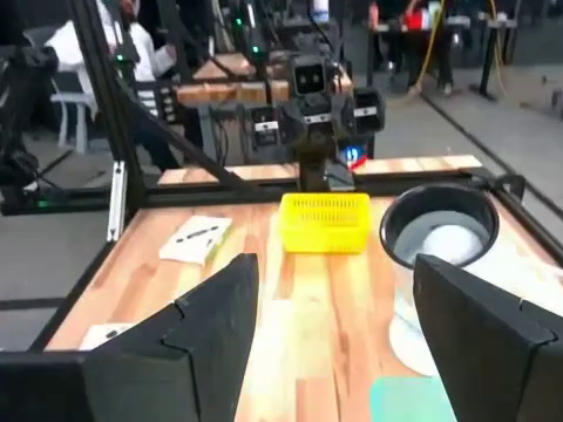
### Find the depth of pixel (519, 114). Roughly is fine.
139 in.

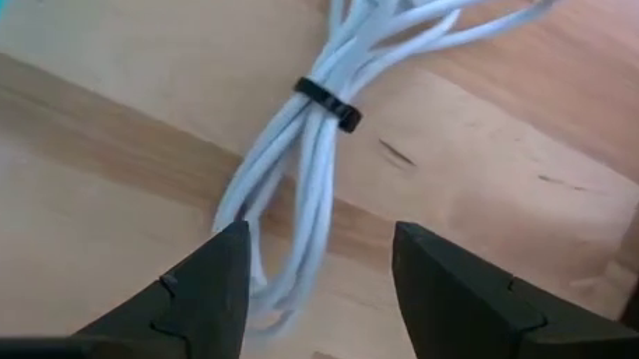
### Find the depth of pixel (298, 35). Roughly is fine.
5 in.

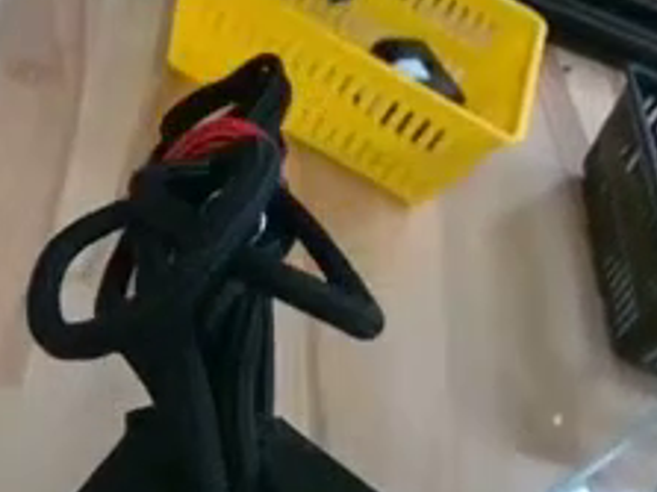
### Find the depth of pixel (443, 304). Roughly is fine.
15 in.

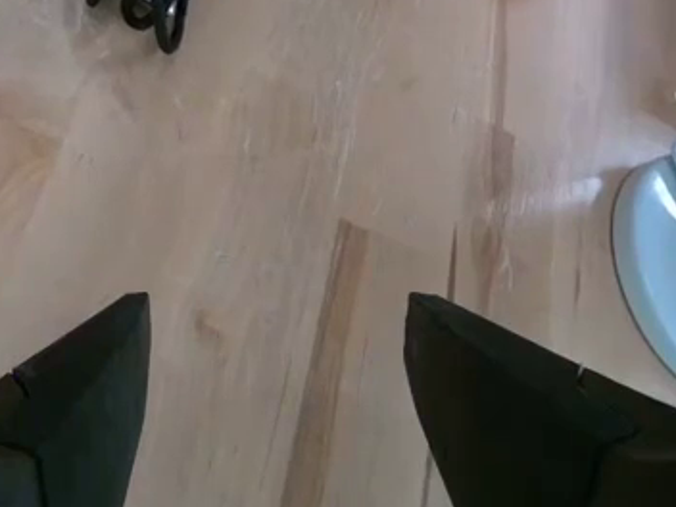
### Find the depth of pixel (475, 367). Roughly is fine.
3 in.

